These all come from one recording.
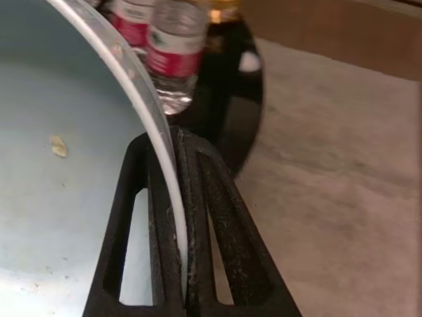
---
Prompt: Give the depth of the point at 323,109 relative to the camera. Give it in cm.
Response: 150

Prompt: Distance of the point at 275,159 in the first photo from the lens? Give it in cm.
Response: 130

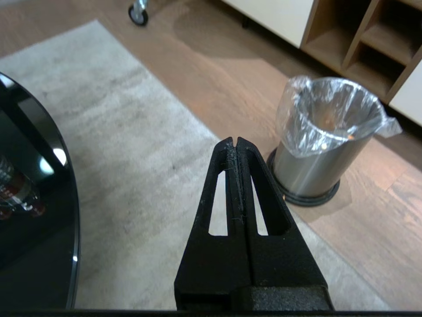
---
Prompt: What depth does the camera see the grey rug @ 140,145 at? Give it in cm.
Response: 99

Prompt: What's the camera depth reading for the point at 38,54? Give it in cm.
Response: 128

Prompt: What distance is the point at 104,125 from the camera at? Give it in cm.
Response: 104

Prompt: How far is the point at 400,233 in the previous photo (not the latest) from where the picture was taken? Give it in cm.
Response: 122

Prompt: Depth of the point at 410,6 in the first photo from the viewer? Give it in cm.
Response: 208

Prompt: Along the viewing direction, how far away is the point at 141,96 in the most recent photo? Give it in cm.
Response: 113

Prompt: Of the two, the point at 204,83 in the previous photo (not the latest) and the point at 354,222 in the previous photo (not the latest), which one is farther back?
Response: point at 354,222 in the previous photo (not the latest)

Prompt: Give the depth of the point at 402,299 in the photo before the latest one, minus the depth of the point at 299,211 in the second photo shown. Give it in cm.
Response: 23

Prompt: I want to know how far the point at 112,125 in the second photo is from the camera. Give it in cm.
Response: 104

